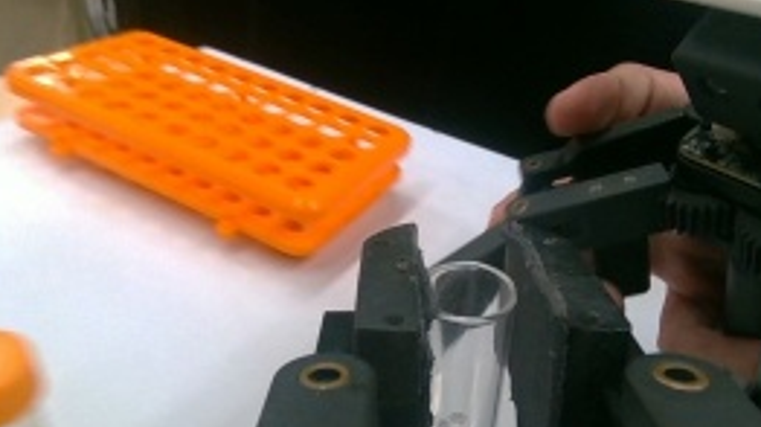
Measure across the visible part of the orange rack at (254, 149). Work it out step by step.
True span ≈ 24.7 cm
Opposite edges: (11, 69), (371, 200)
Span in pixels = √((371 - 11)² + (200 - 69)²) = 383 px
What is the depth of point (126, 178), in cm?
40.8
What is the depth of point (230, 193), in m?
0.378
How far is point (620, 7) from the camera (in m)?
0.881
